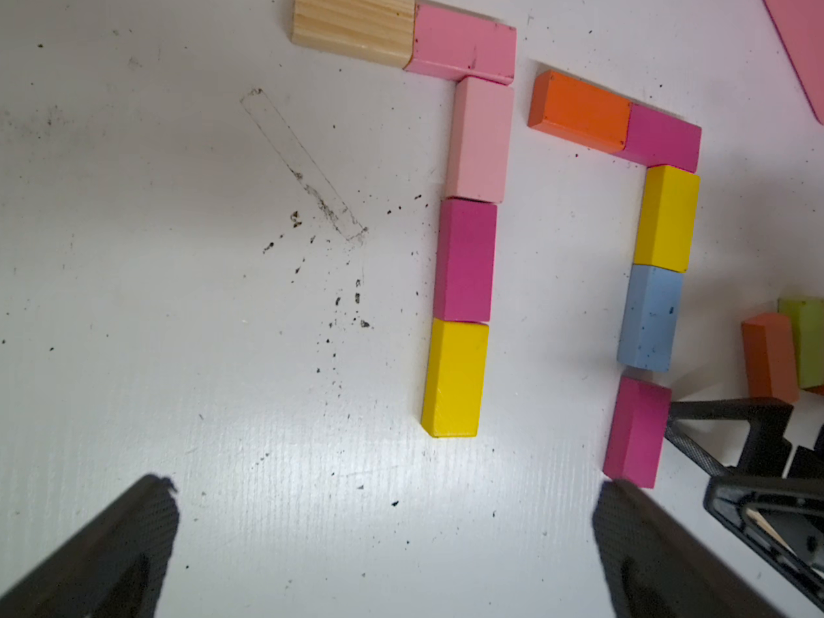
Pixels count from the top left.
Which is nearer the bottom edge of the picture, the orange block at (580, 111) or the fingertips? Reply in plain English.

The fingertips are closer to the bottom edge than the orange block at (580, 111).

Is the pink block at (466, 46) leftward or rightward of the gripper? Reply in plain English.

The pink block at (466, 46) lies to the gripper's right.

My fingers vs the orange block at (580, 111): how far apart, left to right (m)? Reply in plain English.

The lateral move that lines the hand up with the orange block at (580, 111) is 0.113 metres to the right.

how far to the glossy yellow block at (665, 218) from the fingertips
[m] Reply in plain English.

The glossy yellow block at (665, 218) is located 0.261 metres from the end effector's fingertips.

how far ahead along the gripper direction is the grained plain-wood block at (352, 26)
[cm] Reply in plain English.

The remaining forward travel before the fingers are even with the grained plain-wood block at (352, 26) is 17.5 centimetres.

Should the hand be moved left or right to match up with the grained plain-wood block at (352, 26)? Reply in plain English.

Relative to my fingers, the grained plain-wood block at (352, 26) is on my left.

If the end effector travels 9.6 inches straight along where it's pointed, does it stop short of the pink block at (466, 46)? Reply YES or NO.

NO

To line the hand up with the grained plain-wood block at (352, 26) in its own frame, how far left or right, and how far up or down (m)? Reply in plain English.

In the gripper's own frame, pointing the fingers straight at the grained plain-wood block at (352, 26) calls for a shift of 0.017 metres to the left and 0.084 metres up.

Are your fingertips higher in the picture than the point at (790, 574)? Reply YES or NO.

YES.

